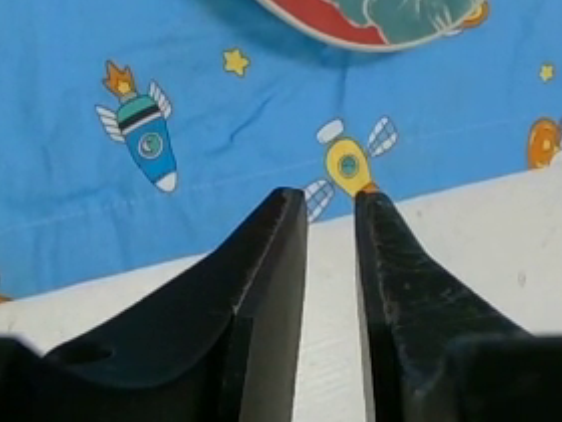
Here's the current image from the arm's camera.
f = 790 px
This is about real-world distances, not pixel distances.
distance from the spot at pixel <520, 209> to the spot at pixel <117, 145> is roughly 24.6 centimetres
From the look of it, the spot at pixel <49, 304> is 31.0 centimetres from the camera.
From the camera's viewpoint, the farther of the spot at pixel <504, 157> and the spot at pixel <117, 145> is the spot at pixel <504, 157>.
From the lens, the spot at pixel <520, 209> is about 45.1 centimetres away.
The estimated depth of the spot at pixel <416, 13> from the camera is 36.7 centimetres.
Measured in 3D, the distance from the spot at pixel <416, 13> to the spot at pixel <504, 157> is 11.5 centimetres.
The picture puts the spot at pixel <71, 193> at a depth of 30.9 centimetres.
The spot at pixel <398, 55> has a depth from the camera of 38.8 centimetres.
